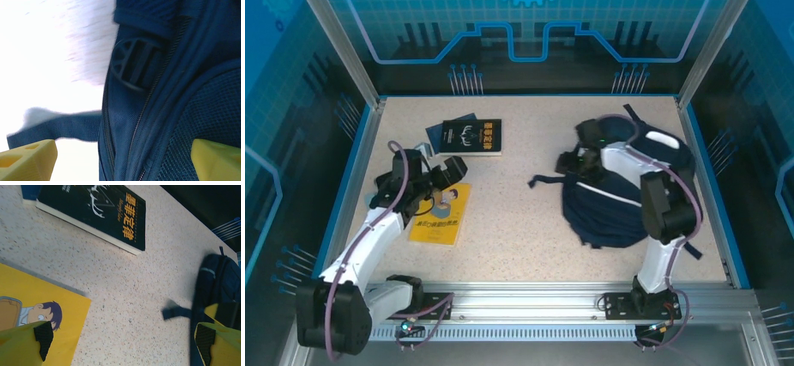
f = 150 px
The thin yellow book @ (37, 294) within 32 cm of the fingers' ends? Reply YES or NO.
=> YES
